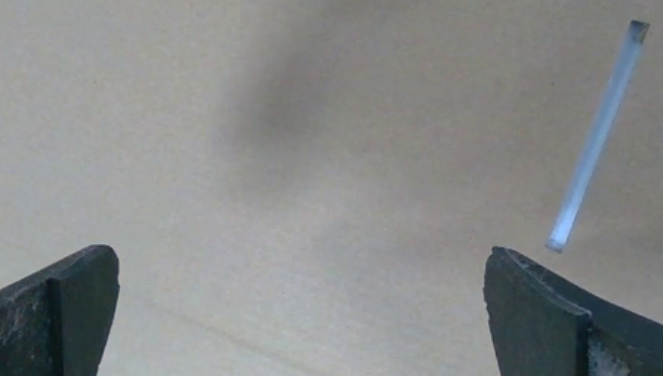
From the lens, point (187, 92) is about 191 millimetres away.
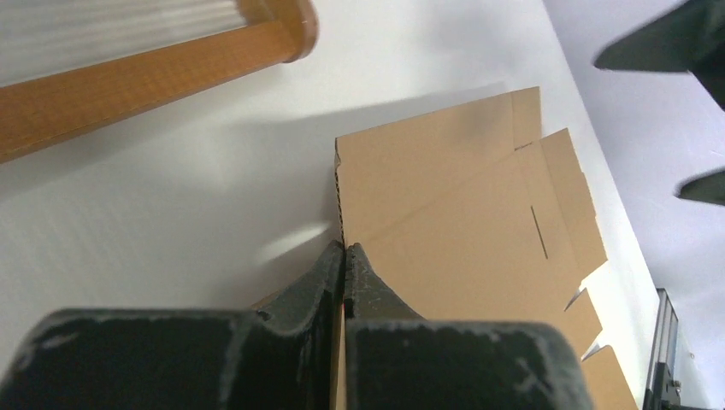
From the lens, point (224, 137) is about 181 millimetres away.
